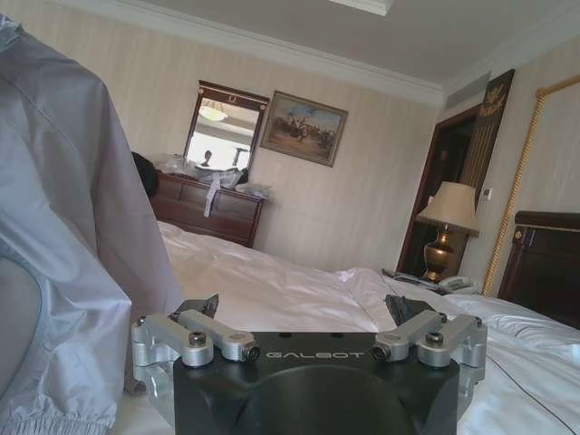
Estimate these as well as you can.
The camera sees the spot at (x=412, y=251) at a depth of 3.78m.
The camera sees the spot at (x=526, y=294) at a depth of 1.91m.
The camera sees the spot at (x=497, y=186) at a depth of 2.49m.
The camera sees the spot at (x=266, y=139) at a depth of 3.78m.
The camera sees the spot at (x=437, y=254) at a depth of 2.53m.
The camera sees the spot at (x=489, y=299) at a depth of 1.79m.
Taking depth into account, the spot at (x=412, y=251) and the spot at (x=489, y=299) are 2.01m apart.
Measured from the camera, the spot at (x=479, y=114) is 2.91m away.
